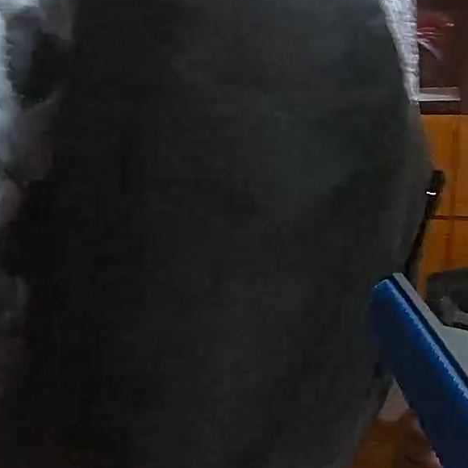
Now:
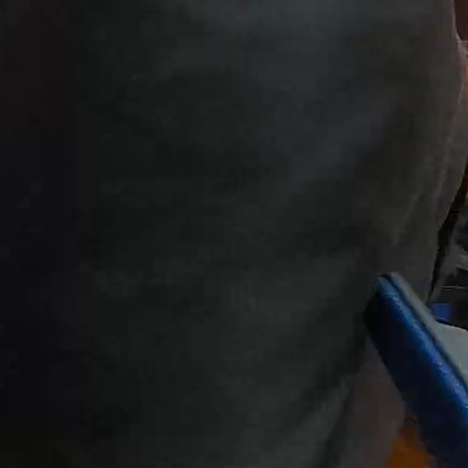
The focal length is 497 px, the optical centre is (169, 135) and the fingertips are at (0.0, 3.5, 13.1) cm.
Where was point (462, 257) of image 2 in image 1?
[456, 312]
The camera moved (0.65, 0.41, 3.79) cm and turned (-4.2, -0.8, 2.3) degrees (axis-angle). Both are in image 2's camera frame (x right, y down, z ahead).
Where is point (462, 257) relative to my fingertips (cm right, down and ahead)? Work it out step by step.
In image 1: (456, 312)
Lens distortion: too large to triangulate
Estimated depth ≈ 26.4 cm
Right of the camera ≈ 18.3 cm
Down from the camera ≈ 7.6 cm
From the fingertips = (right, down, depth) − fingertips = (18.3, 7.6, 26.4) − (0.0, 3.5, 13.1) = (18.3, 4.1, 13.3) cm
Between the fingers? no
